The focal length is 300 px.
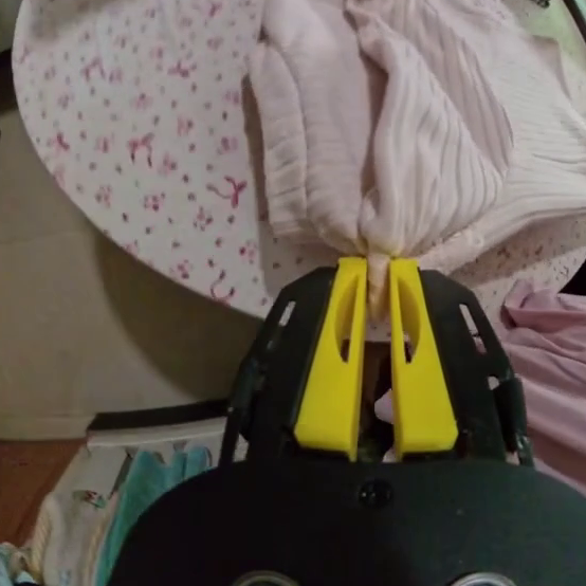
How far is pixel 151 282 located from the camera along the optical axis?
3.300ft

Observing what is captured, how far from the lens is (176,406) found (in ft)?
3.431

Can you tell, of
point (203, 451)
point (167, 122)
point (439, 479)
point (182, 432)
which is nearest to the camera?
point (439, 479)

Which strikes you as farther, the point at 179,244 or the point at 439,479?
the point at 179,244

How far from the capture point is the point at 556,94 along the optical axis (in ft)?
1.087

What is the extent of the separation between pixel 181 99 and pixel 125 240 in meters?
0.136

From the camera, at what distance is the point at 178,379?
104.6 centimetres

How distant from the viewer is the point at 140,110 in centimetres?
23.4

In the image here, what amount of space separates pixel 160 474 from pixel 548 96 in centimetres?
105.7

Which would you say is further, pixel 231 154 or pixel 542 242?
pixel 542 242

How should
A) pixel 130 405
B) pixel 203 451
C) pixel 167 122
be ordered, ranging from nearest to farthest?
pixel 167 122, pixel 203 451, pixel 130 405

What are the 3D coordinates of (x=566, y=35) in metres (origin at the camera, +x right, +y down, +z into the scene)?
(0.676, -0.697, 0.355)

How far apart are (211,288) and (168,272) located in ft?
0.126

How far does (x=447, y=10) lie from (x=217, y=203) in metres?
0.466

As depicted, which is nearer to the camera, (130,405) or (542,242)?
(542,242)

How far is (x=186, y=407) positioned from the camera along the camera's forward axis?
104.3cm

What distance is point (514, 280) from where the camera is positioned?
0.329 meters

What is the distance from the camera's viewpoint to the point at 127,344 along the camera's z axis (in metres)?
0.998

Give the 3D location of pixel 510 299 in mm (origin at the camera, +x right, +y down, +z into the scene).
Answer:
(284, 15, 323)

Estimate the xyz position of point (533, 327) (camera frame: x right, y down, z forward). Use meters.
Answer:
(0.297, 0.052, 0.291)

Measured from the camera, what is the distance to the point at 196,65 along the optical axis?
23.8 centimetres

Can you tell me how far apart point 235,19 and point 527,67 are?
20.32 inches

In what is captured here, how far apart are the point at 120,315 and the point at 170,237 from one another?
90.3cm
